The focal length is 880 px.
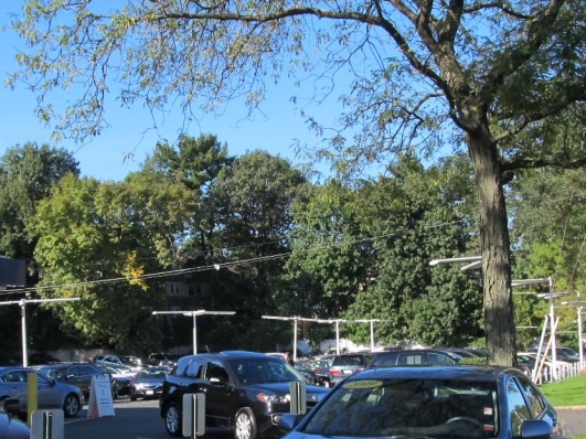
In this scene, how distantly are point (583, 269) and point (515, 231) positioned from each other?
488 centimetres

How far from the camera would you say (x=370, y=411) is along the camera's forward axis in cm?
685

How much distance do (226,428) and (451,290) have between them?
4326 cm

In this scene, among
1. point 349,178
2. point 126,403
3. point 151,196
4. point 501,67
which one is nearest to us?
point 501,67

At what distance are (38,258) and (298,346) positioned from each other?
24.3m

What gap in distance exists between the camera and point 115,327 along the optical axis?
53600 mm

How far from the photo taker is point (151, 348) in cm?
5821

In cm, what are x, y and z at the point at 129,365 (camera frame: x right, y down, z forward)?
(-804, 719, 4273)

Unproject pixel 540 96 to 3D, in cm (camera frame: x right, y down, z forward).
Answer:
(299, -148, 1120)

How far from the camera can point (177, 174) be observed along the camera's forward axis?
2543 inches

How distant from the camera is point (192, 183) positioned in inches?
2611

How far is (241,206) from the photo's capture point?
6669 centimetres

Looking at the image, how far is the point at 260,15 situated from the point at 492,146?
11.1 ft

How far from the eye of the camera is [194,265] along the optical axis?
212 feet

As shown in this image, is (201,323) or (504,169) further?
(201,323)

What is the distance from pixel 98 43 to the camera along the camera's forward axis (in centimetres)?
1099

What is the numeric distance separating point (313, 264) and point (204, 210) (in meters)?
8.96

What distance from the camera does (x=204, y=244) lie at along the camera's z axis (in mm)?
65135

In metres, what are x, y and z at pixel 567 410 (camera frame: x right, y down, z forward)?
(6.61, 4.64, 21.59)

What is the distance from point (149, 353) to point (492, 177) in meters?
48.7

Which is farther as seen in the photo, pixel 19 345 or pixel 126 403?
pixel 19 345

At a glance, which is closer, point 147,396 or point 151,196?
point 147,396

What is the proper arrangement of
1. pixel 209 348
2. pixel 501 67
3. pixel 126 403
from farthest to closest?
pixel 209 348
pixel 126 403
pixel 501 67
